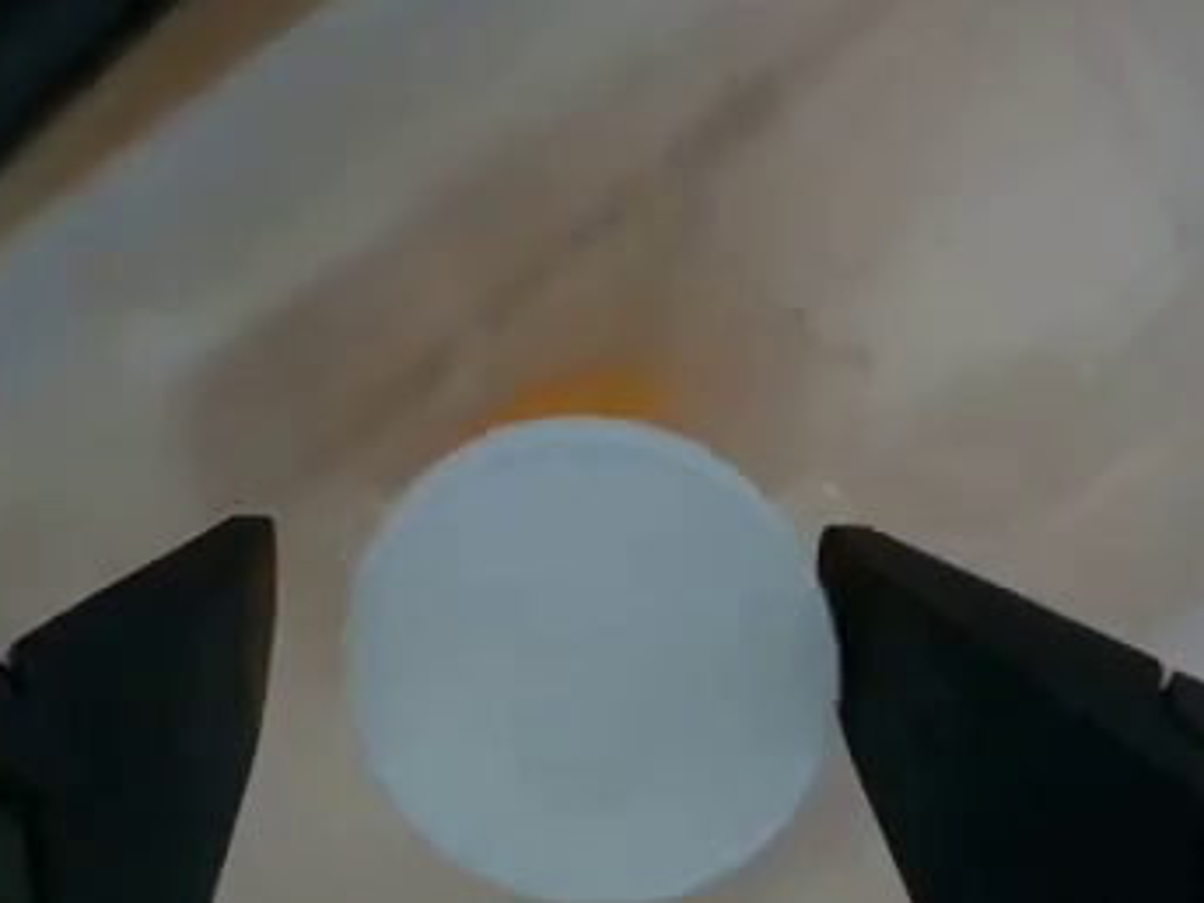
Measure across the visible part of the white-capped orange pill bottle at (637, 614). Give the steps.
Real span ≈ 4.3 cm
Endpoints: (420, 832), (759, 493)
Span in the image = √((759 − 420)² + (832 − 493)²) = 479 px
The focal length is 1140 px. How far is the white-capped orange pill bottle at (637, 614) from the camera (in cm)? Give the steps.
Distance = focal length × real span ÷ span in the image = 1140 × 4.3 ÷ 479 = 10.2 cm
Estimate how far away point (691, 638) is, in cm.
9.7
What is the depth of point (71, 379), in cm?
17.2
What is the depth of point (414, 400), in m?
0.170
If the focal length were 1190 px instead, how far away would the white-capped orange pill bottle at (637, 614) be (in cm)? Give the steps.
Distance = focal length × real span ÷ span in the image = 1190 × 4.3 ÷ 479 = 10.7 cm
